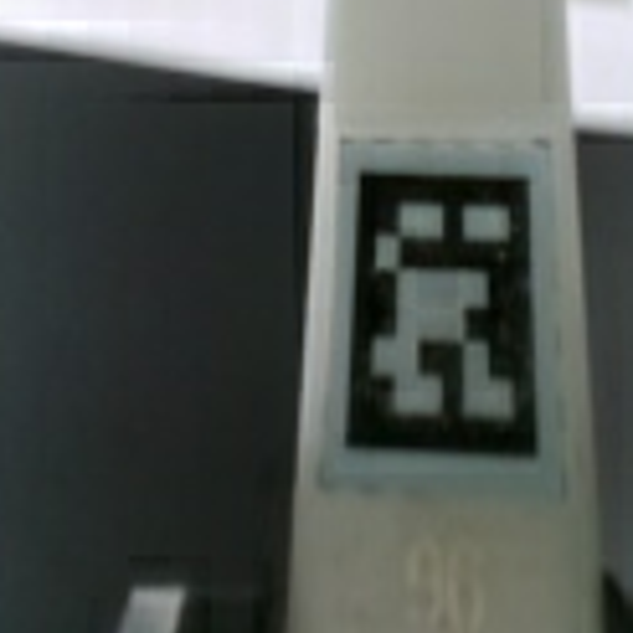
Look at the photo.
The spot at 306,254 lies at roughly 255mm from the camera.
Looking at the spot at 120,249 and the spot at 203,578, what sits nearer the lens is the spot at 120,249.
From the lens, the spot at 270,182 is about 244mm away.
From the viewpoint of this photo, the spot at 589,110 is 196mm away.
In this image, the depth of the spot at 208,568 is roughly 312mm.
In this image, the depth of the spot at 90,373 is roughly 277mm.
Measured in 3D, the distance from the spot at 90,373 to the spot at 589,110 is 168mm.
